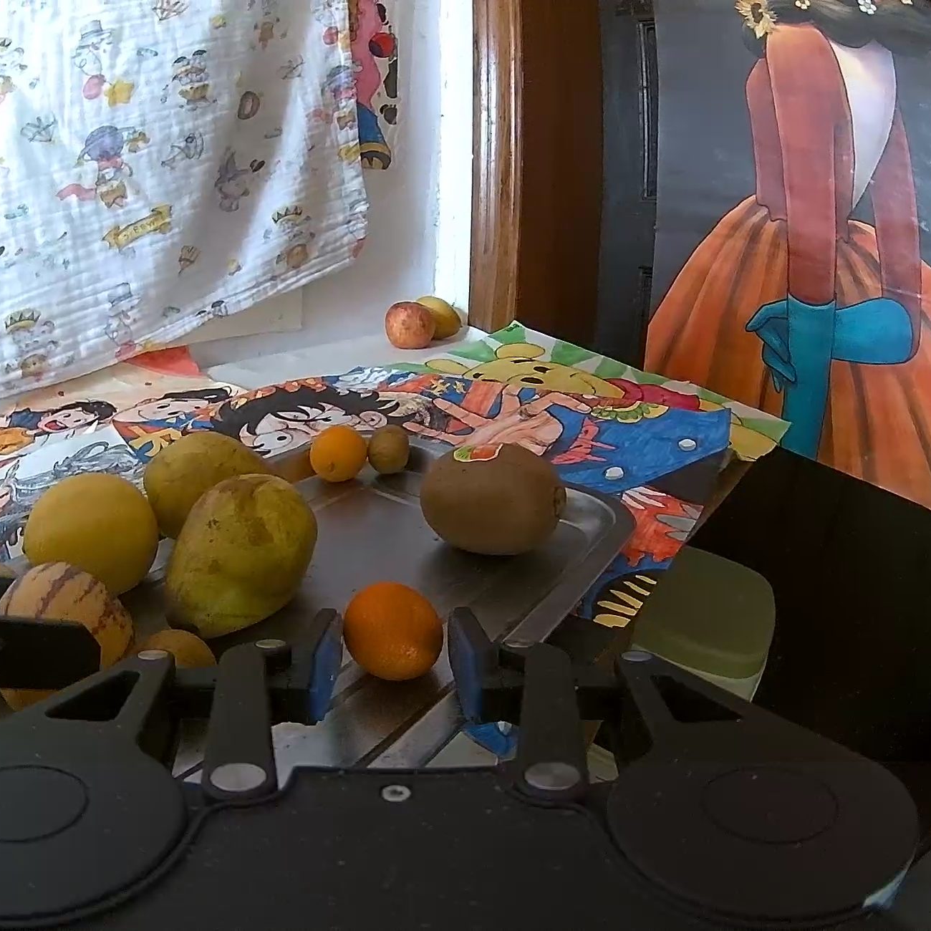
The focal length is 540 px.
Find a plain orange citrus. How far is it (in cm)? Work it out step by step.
Pixel: (394, 631)
Opposite edges: (393, 582), (393, 681)
Span in the image = 681 - 582 = 99 px
Real span ≈ 2.8 cm
Depth = focal length * real span / span in the image = 540 * 2.8 / 99 = 15.3 cm
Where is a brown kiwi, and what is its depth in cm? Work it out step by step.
Pixel: (490, 499)
Opposite edges: (420, 499), (565, 499)
Span in the image = 565 - 420 = 145 px
Real span ≈ 6.3 cm
Depth = focal length * real span / span in the image = 540 * 6.3 / 145 = 23.5 cm
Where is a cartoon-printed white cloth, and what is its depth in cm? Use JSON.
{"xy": [89, 179], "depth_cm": 36.5}
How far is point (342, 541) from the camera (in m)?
0.25
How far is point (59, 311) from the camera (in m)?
0.40
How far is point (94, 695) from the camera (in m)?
0.07
